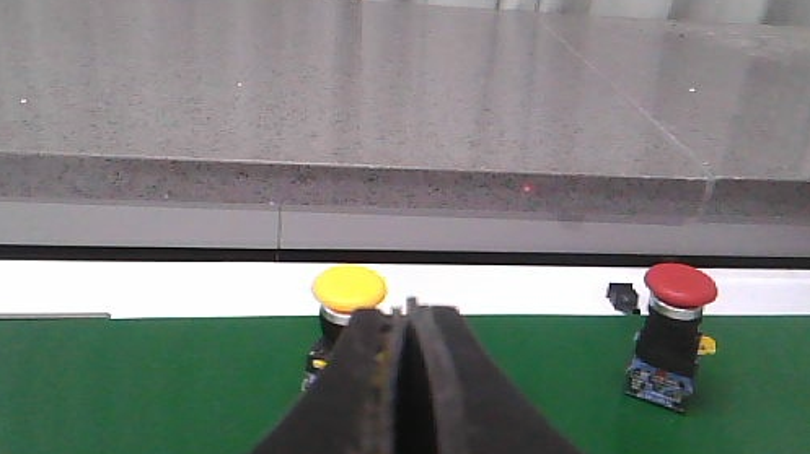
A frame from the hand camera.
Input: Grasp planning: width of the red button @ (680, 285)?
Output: 3.6 centimeters or so.
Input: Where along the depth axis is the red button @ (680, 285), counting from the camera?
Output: 43.5 centimeters or so.
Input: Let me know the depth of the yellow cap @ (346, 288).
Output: Looks like 43.7 centimeters.
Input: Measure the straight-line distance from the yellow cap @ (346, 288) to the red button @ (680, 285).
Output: Approximately 18.2 centimeters.
